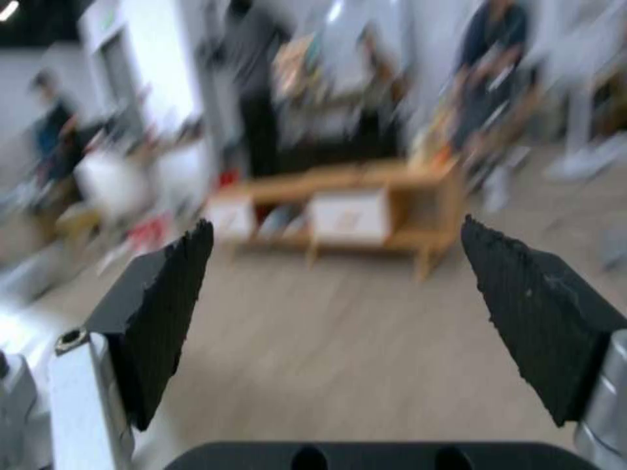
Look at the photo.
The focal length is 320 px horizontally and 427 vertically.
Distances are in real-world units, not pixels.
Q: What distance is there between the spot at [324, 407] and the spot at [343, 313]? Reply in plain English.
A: The estimated distance from the spot at [343, 313] to the spot at [324, 407] is 0.46 m.
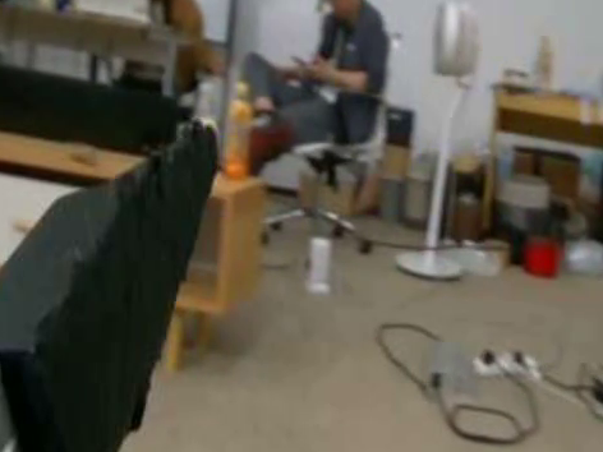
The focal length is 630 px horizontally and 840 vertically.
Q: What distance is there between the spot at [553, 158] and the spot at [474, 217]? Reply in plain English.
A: The estimated distance from the spot at [474, 217] to the spot at [553, 158] is 0.79 m.
